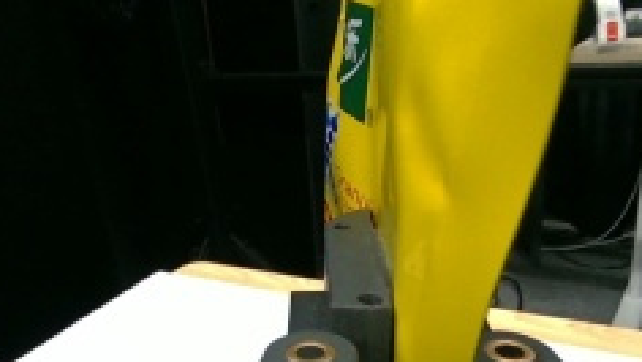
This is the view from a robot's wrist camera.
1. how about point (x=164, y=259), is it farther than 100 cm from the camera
Yes
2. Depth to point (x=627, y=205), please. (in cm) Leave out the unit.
181.0
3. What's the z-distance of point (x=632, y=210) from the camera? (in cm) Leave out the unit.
180.3
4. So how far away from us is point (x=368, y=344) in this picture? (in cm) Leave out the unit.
8.0
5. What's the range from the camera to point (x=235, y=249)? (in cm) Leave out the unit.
165.8
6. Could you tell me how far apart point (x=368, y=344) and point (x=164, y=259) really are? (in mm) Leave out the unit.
1579
